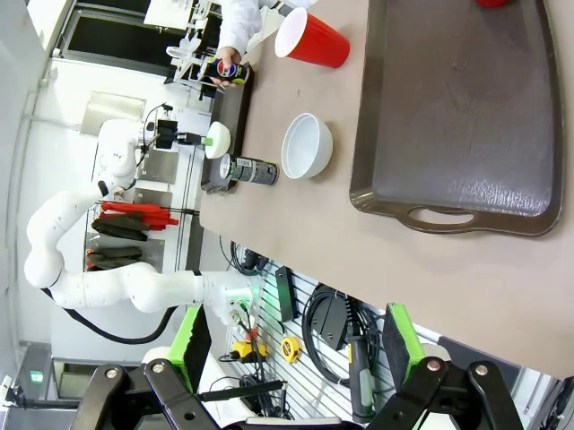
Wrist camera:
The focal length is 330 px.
Question: How wide is the black can at pixel (x=244, y=169), for grasping purposes (cm)? Digits only.
Answer: 4.6

Question: What's the end-to-end length of the black can at pixel (x=244, y=169) (cm)? Digits only.
Answer: 12.2

